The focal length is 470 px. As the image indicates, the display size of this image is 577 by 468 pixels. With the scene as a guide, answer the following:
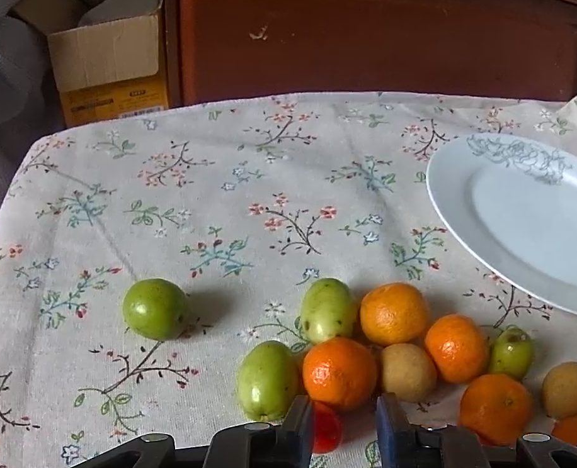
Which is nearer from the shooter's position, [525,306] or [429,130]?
[525,306]

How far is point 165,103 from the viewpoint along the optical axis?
0.525m

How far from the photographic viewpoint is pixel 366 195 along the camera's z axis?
31.0 centimetres

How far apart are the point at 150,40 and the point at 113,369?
1.216 ft

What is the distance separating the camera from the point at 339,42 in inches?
14.57

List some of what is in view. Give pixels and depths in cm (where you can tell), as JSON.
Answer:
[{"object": "lone green fruit", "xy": [155, 309], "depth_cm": 20.8}, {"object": "small red fruit", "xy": [325, 428]}, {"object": "open cardboard box", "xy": [110, 60], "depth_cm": 45.8}, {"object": "bench cloth", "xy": [223, 186], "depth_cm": 31.8}, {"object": "brown wooden cabinet", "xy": [381, 22], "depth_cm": 36.2}]

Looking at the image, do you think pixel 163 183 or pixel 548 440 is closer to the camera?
pixel 548 440

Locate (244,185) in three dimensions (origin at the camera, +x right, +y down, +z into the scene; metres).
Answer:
(-0.030, -0.033, 0.319)

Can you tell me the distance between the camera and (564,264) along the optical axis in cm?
26.6

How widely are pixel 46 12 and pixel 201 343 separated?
19.08 inches

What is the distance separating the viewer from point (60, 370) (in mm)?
204

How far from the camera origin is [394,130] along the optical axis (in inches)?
14.55

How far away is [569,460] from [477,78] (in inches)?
16.08

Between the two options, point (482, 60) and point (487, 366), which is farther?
point (482, 60)

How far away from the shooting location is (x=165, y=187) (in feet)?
1.035

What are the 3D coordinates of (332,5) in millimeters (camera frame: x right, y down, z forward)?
(30, -185, 346)

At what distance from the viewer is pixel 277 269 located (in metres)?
0.261

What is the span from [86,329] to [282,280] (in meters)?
0.109
